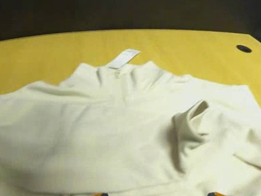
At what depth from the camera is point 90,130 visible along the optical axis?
0.28m

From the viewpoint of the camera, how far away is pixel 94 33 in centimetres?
58.4

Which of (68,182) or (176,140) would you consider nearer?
(68,182)

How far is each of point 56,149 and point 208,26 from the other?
601 mm

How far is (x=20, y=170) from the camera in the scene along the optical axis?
22.3 cm

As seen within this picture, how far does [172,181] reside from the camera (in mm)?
208

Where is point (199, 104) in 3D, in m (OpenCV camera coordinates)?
(0.087, 0.009, 0.257)

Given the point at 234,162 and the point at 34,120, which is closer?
the point at 234,162

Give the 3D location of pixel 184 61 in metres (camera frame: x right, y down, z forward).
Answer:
(0.122, -0.097, 0.465)

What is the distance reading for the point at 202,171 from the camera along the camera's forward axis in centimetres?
21.7

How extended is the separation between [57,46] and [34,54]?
0.07m

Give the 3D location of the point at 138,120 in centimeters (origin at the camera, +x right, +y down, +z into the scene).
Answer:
(1.2, 3.6, 31.1)

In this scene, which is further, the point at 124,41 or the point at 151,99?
the point at 124,41

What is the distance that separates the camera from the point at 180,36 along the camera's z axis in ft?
1.94

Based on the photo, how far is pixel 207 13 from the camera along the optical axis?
57.1cm

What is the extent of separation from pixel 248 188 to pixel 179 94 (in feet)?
0.70

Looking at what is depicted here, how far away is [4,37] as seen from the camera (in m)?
0.55

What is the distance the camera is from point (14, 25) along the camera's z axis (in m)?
0.52

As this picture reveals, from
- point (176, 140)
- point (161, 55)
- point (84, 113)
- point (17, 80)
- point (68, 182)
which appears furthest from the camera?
point (161, 55)

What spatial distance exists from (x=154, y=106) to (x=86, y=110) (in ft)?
0.35

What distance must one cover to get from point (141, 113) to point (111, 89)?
8.8 centimetres

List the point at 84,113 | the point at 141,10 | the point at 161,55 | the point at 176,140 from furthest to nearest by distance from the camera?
1. the point at 141,10
2. the point at 161,55
3. the point at 84,113
4. the point at 176,140

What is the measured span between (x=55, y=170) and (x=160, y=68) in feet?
1.00
